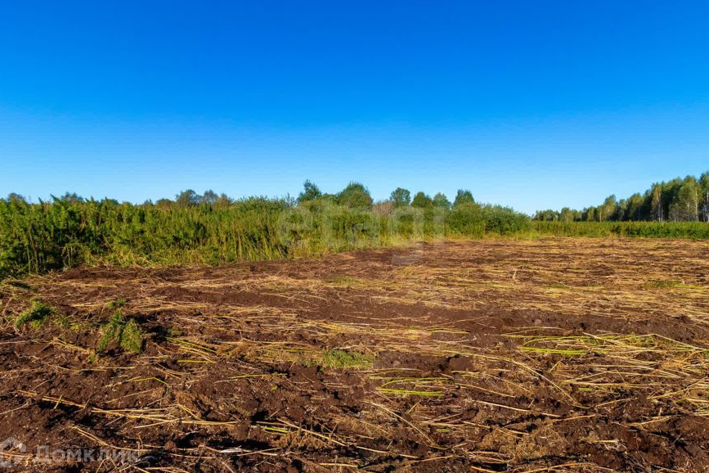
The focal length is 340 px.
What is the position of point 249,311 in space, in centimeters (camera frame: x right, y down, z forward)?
(-140, 100, 460)

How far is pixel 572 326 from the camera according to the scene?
395 centimetres

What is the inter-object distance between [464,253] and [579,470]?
11.5 m

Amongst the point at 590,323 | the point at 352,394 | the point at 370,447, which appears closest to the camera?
the point at 370,447

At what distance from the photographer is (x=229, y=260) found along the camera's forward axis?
33.0ft

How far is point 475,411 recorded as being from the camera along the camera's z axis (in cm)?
225

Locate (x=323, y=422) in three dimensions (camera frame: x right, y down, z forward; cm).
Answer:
(-19, 115, 213)

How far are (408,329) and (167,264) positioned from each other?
7.63 metres

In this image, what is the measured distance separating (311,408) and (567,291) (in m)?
5.10

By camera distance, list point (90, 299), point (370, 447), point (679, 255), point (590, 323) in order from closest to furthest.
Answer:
point (370, 447) < point (590, 323) < point (90, 299) < point (679, 255)

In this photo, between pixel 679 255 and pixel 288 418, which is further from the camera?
pixel 679 255

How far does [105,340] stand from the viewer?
3.21 m

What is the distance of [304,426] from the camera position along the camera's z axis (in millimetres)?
2082

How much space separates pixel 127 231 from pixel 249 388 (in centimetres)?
847

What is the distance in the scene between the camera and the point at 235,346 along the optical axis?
11.0 ft

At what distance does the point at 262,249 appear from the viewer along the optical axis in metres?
10.9

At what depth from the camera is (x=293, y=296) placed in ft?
17.8

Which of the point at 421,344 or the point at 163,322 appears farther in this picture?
the point at 163,322

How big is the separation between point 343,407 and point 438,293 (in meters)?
3.62

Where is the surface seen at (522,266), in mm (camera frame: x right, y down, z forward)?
(4387, 775, 8702)

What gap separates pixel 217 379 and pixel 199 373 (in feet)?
0.71

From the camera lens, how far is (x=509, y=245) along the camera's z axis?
55.8 ft

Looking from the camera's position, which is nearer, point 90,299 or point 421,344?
point 421,344
